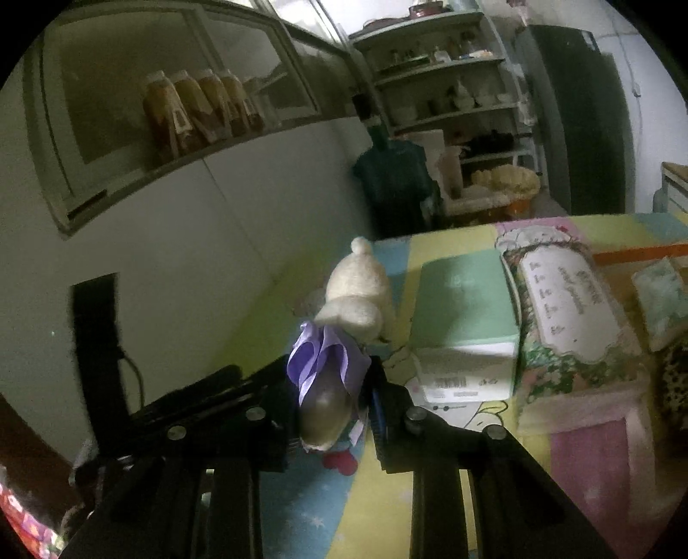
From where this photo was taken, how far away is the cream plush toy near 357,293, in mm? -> 124 millimetres or so.
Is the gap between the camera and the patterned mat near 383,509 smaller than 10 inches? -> yes
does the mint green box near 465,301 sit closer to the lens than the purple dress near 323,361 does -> no
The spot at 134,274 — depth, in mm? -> Estimated at 254 millimetres.
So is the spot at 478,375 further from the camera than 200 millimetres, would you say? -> no
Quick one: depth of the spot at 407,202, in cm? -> 87.1 centimetres.
